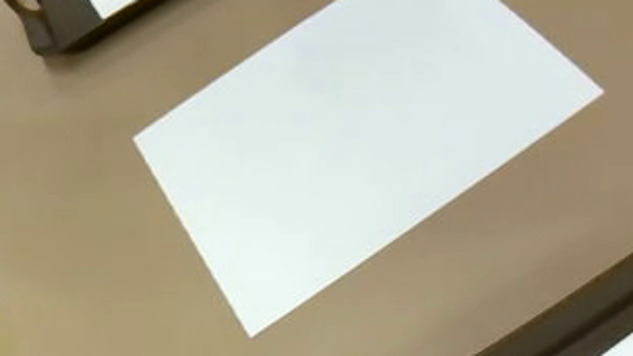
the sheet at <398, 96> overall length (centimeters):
29.4
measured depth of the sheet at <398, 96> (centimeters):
53.0
